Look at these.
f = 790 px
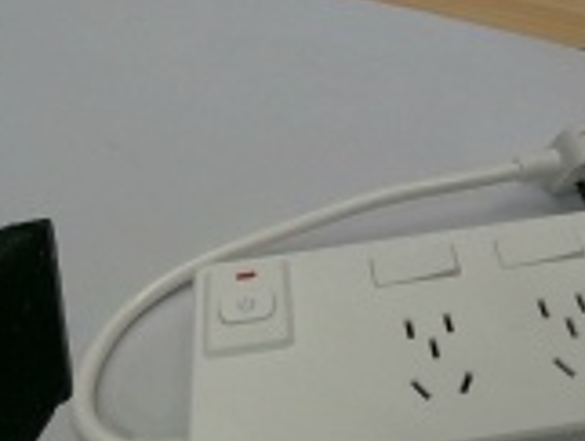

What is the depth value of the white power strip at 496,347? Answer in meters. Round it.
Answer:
about 0.24 metres
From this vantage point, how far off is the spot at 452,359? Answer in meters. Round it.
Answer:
about 0.24 metres
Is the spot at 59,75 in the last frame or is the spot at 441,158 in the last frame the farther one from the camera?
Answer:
the spot at 59,75 in the last frame
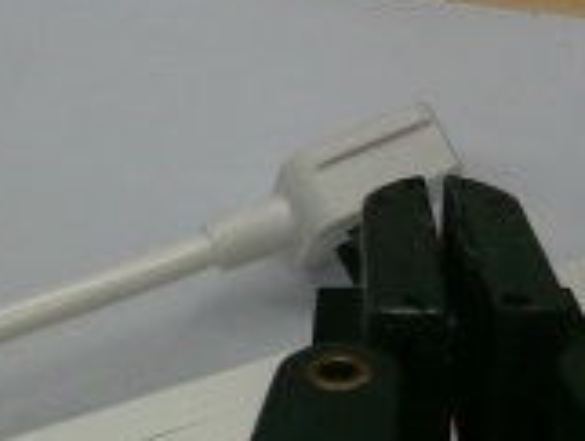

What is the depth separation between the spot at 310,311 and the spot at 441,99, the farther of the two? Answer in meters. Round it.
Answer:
about 0.04 metres
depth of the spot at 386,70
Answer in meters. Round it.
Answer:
about 0.23 metres
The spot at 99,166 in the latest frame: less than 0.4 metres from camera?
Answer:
yes
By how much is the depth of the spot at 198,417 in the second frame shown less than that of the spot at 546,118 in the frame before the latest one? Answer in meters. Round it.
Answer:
0.23 metres
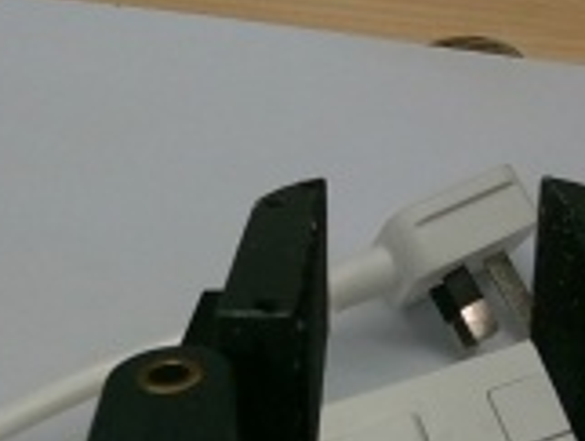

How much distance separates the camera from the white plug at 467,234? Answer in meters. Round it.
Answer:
about 0.18 metres
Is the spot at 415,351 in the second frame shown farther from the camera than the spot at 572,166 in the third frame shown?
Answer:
no
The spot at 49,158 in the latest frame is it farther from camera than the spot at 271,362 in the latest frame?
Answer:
yes
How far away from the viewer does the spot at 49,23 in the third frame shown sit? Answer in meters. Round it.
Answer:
about 0.35 metres
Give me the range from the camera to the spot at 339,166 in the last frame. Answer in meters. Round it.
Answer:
about 0.25 metres
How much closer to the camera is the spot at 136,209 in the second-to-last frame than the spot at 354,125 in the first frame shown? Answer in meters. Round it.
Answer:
0.17 metres
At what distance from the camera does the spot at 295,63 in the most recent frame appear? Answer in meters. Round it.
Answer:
about 0.29 metres
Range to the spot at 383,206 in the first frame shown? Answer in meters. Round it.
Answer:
about 0.30 metres
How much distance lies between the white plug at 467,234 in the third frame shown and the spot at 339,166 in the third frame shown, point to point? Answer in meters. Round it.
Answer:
about 0.08 metres
